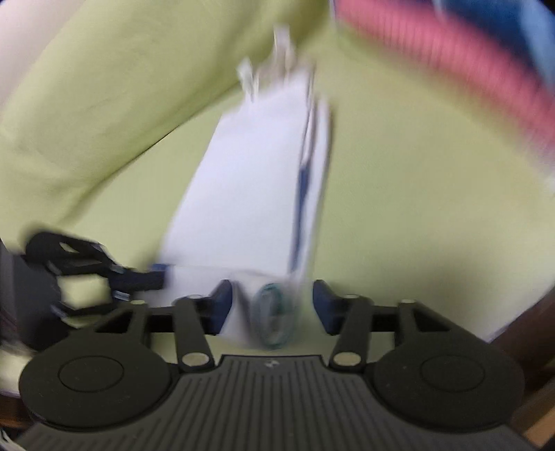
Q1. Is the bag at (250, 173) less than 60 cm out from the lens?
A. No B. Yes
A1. B

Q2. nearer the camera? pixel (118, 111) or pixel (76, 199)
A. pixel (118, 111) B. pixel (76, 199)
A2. A

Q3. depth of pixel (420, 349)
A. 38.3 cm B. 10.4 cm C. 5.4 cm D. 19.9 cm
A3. C

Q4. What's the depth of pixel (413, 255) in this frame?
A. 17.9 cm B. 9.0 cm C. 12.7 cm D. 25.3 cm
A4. A

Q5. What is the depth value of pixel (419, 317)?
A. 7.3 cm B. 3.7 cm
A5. A

